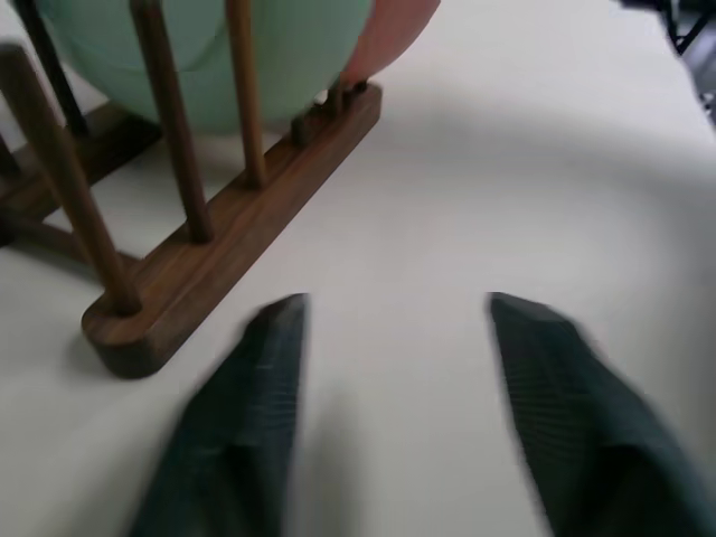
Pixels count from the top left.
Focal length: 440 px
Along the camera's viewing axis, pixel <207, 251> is 17cm out.
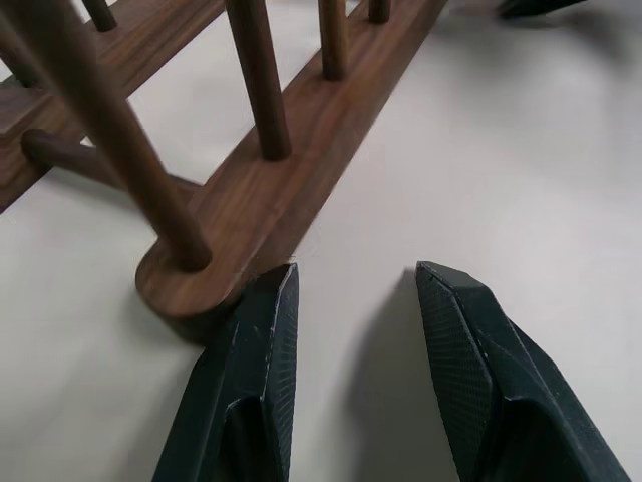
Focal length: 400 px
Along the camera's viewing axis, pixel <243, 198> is 11cm out.
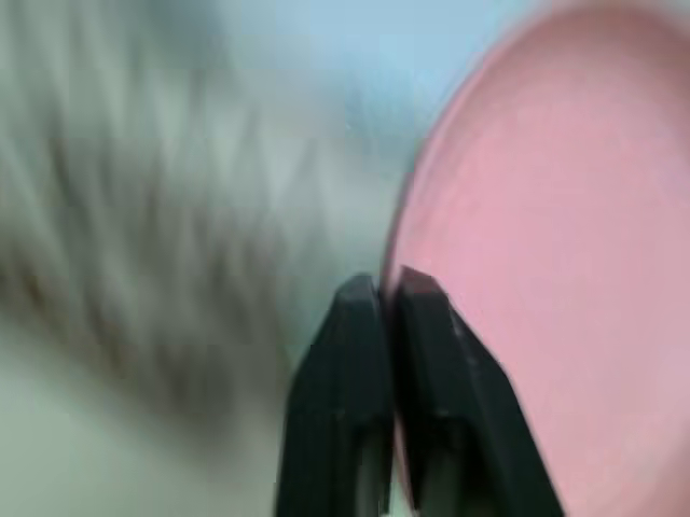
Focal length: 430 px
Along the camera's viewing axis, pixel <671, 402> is 17cm out.
